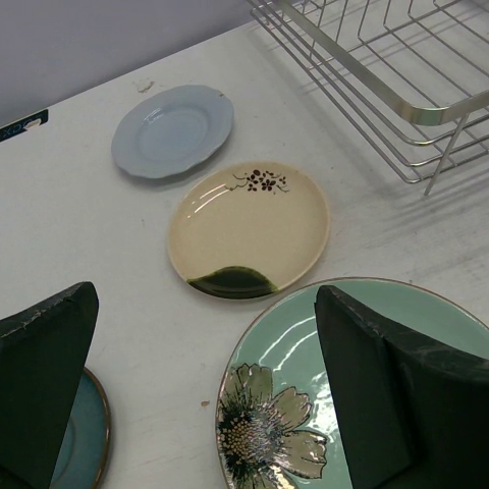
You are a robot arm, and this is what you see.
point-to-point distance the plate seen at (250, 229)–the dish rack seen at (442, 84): 25.9 centimetres
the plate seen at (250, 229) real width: 15.0 centimetres
